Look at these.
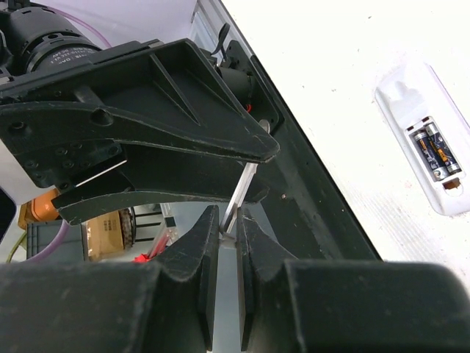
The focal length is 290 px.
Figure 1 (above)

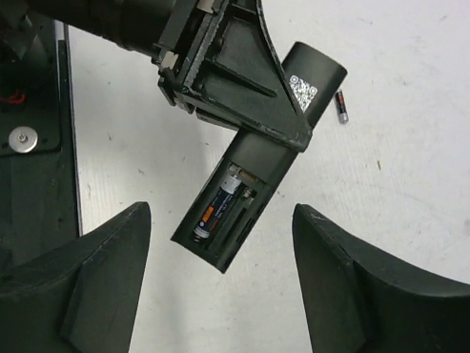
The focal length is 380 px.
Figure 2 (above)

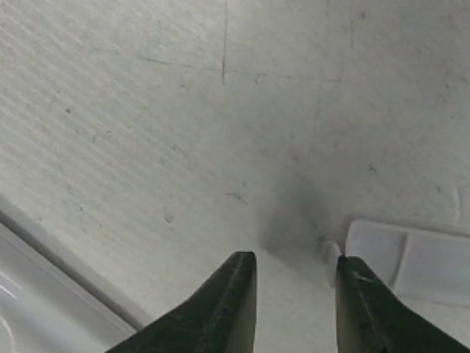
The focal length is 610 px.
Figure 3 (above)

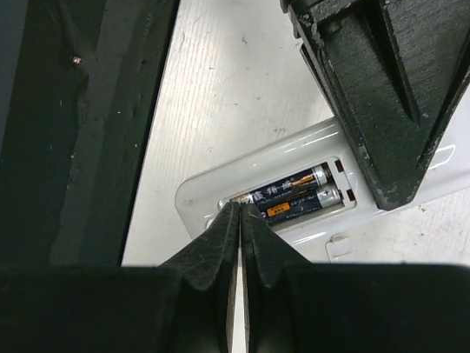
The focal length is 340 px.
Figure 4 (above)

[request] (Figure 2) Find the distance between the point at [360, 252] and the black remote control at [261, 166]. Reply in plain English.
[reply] It comes to 5.5 inches.
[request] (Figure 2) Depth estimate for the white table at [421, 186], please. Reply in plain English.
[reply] Roughly 18.0 inches.
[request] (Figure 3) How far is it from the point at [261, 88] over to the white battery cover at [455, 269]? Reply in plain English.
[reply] The distance is about 2.8 inches.
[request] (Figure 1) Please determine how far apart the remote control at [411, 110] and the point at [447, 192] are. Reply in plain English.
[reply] ~2.9 inches
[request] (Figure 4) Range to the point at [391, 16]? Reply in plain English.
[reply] The camera is 4.3 inches from the point at [391, 16].
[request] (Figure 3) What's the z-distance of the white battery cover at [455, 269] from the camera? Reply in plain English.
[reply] I'd say 6.1 inches.
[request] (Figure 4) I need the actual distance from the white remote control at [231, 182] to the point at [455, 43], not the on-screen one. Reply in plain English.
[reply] Around 3.8 inches, point to point.
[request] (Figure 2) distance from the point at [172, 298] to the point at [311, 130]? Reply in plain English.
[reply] roughly 9.5 inches
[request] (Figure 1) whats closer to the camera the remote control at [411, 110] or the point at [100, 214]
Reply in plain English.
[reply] I'd say the point at [100, 214].
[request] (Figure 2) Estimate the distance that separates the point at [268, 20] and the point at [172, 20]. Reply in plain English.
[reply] That's roughly 12.2 inches.
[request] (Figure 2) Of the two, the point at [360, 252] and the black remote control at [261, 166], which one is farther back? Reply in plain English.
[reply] My answer is the black remote control at [261, 166].
